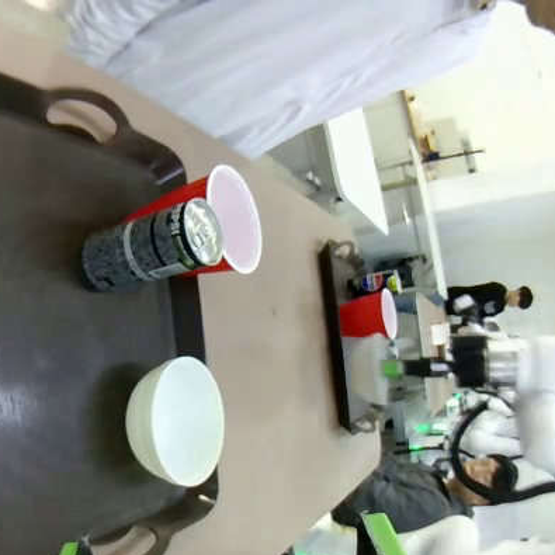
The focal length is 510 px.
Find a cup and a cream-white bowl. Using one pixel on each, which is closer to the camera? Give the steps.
Cup: pixel (368, 315), depth ≈ 99.4 cm
Cream-white bowl: pixel (174, 408), depth ≈ 42.1 cm
Depths: 42.1 < 99.4
Closer to the camera: cream-white bowl
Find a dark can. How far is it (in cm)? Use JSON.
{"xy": [179, 239], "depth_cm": 35.3}
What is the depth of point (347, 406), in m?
0.971
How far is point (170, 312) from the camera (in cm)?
52.5
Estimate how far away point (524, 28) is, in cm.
311.0
